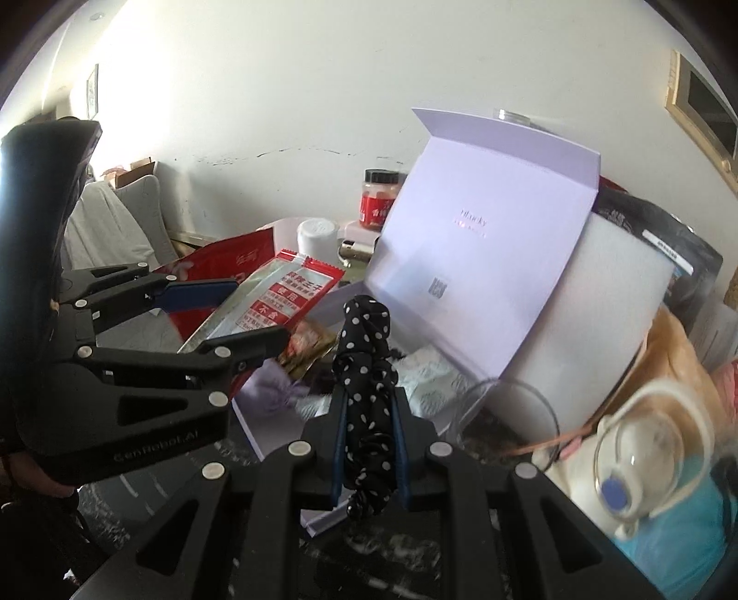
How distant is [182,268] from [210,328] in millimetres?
148

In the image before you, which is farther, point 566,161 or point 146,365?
point 566,161

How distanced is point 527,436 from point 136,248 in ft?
3.39

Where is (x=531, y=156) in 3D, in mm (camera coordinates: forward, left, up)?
(222, -170, 168)

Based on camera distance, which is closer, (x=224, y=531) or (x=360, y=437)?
(x=224, y=531)

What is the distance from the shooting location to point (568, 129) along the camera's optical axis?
28.0cm

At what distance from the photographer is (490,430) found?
272 mm

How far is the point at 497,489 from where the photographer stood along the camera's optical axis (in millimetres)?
62

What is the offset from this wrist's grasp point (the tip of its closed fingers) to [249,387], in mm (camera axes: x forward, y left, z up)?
(118, 113, -28)

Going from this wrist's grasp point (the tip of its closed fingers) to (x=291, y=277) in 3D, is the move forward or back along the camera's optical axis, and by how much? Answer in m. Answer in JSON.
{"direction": "forward", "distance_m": 0.049}

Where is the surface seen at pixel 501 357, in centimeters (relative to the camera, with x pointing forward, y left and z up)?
(26.3, -13.6, -3.9)

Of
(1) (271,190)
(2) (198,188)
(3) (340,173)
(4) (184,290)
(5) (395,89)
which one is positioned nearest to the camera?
(4) (184,290)

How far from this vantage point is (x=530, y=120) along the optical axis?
287 millimetres

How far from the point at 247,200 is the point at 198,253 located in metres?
0.50

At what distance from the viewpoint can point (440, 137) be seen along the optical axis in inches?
12.01

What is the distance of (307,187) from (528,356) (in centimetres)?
54.0

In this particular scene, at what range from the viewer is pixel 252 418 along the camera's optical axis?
280 millimetres

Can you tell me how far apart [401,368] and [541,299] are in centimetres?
16.0

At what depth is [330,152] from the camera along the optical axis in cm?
49.7

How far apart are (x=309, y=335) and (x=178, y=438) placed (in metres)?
0.23

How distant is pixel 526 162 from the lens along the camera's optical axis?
0.768 feet

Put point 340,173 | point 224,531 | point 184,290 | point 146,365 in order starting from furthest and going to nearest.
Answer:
point 340,173, point 184,290, point 146,365, point 224,531

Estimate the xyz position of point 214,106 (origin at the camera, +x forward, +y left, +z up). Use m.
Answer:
(0.517, 0.410, 0.569)

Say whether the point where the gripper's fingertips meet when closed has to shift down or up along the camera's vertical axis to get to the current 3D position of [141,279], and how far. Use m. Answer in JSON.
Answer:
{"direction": "up", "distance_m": 0.059}

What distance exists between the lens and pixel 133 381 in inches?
3.08

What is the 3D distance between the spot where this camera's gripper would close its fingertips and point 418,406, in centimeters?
14.6
